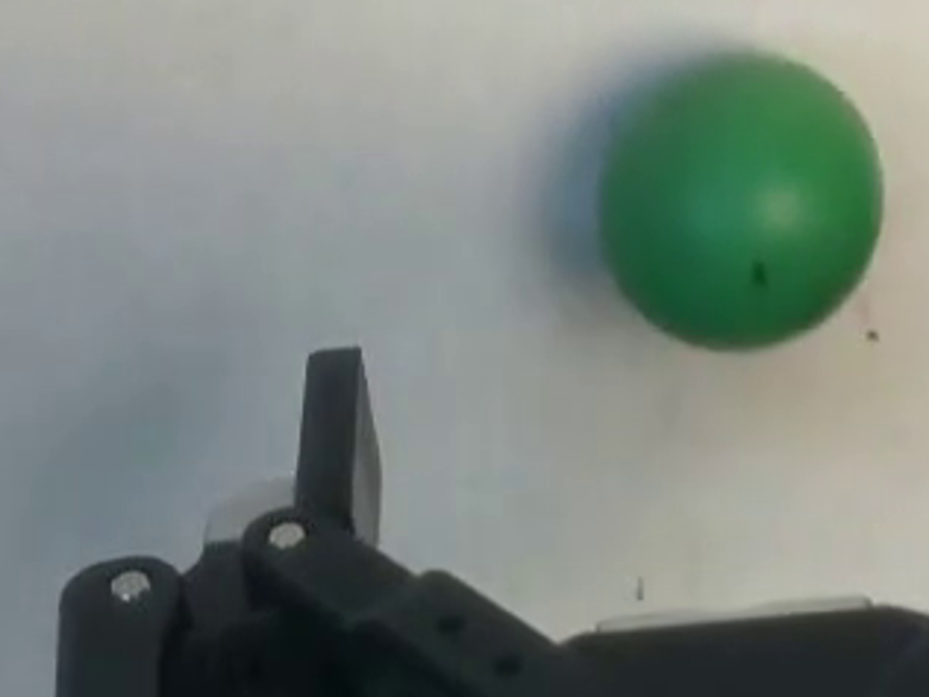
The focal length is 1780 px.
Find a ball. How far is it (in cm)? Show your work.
Position in the image: (742, 198)
Endpoints: (641, 317), (813, 71)
Apparent size = sqrt((813 - 641)^2 + (317 - 71)^2) = 300 px
Actual size ≈ 4.3 cm
Distance = focal length * actual size / apparent size = 1780 * 4.3 / 300 = 25.5 cm
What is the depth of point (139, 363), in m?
0.31
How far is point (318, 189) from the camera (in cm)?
29.3
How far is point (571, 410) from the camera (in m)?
0.32
